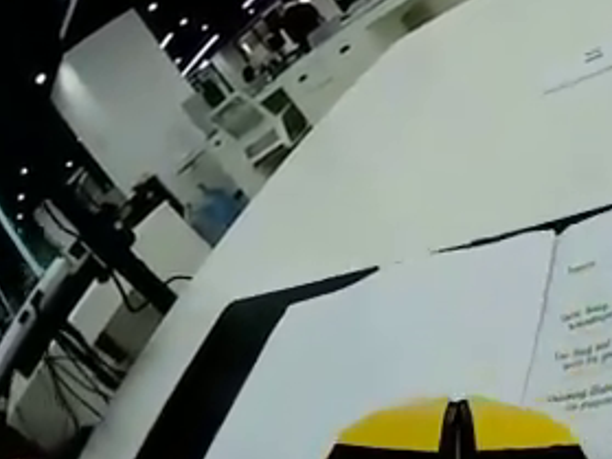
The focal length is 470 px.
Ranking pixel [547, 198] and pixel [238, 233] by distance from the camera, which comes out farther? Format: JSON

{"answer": "pixel [238, 233]"}

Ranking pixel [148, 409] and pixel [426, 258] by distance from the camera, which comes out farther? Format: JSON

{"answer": "pixel [148, 409]"}

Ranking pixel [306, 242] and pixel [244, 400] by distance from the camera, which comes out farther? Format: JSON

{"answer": "pixel [306, 242]"}

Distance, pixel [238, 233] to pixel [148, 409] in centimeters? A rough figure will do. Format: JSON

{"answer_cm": 26}

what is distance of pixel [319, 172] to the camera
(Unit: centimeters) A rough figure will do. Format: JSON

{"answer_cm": 50}

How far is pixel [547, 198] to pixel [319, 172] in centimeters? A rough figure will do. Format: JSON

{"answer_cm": 33}

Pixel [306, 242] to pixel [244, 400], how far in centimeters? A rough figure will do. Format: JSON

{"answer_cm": 15}

